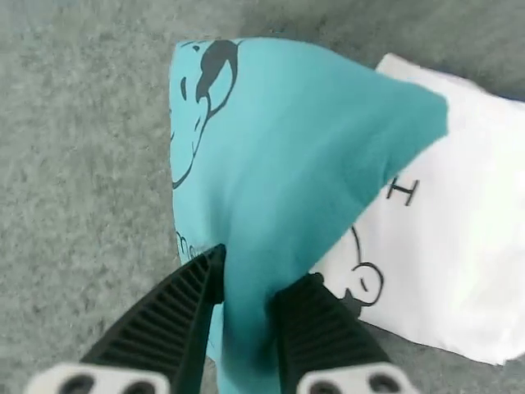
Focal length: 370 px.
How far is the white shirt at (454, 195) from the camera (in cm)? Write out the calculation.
Actual size ≈ 16.6 cm
Edge pixels: (408, 339), (488, 94)
Size in the image = √((488 - 408)² + (339 - 94)²) = 258 px
Depth = focal length × actual size / size in the image = 370 × 16.6 / 258 = 23.8 cm
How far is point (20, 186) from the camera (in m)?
0.295
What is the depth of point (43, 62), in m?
0.296
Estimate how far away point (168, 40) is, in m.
0.290
